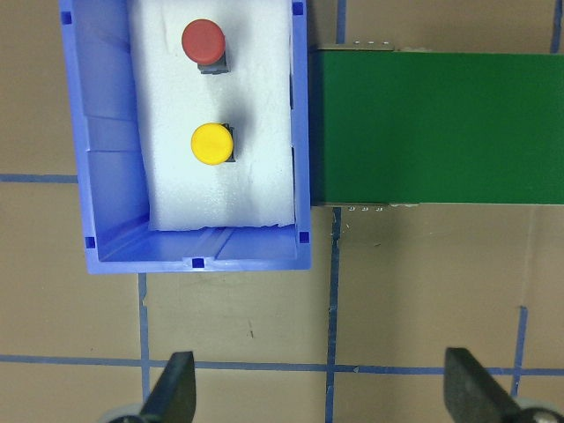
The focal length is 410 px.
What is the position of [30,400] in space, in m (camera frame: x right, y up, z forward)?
(-0.287, -0.212, 0.459)

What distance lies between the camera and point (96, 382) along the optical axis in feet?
1.49

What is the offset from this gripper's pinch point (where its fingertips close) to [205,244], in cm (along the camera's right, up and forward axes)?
(-8.6, 2.8, 22.4)

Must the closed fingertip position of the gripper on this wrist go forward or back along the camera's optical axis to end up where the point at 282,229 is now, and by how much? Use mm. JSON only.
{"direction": "forward", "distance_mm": 253}

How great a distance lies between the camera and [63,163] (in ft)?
1.34

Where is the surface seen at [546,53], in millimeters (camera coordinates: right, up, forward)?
(256, 156, 396)

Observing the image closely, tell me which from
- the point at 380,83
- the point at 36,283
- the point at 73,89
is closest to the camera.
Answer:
the point at 73,89

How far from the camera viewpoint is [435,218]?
0.42 meters

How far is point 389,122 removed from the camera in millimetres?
371

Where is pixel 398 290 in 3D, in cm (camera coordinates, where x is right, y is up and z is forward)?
(12.1, -8.2, 43.2)

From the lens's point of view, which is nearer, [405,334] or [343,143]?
[343,143]

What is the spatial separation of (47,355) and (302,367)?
0.28 m

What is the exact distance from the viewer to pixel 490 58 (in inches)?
14.37

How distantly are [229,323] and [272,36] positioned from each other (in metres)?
0.30

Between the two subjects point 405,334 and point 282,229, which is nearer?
point 282,229

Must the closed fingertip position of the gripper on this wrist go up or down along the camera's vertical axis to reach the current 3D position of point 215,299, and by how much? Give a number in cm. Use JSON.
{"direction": "down", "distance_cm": 3.5}

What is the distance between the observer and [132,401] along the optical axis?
45.9 centimetres

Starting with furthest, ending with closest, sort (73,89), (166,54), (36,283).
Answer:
(36,283) → (166,54) → (73,89)

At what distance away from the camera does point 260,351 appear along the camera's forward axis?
17.61 inches

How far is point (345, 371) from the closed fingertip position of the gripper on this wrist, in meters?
0.32

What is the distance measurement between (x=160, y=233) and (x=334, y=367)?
0.778ft

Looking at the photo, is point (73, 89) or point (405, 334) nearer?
point (73, 89)

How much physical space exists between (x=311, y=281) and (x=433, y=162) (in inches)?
6.73

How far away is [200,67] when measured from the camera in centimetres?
38.4

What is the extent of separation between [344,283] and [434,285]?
0.313 ft

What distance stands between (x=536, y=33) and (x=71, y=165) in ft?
1.55

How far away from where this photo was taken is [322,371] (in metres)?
0.45
